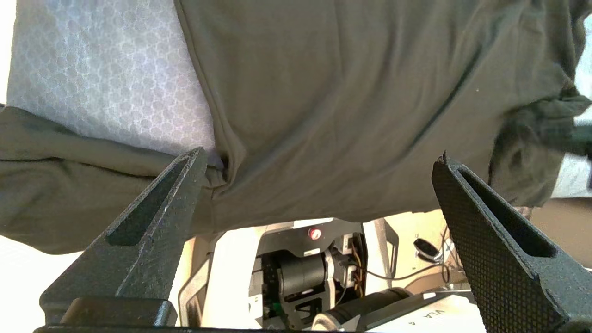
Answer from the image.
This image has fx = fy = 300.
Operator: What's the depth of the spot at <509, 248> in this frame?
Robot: Approx. 7.7 centimetres
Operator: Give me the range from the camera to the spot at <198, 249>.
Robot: Approx. 63.6 centimetres
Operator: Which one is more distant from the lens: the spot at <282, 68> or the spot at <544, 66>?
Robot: The spot at <544, 66>
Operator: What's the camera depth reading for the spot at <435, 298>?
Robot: Approx. 46.6 centimetres
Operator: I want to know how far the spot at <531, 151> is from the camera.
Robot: Approx. 38.9 centimetres
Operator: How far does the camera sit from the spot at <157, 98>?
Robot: Approx. 19.3 centimetres
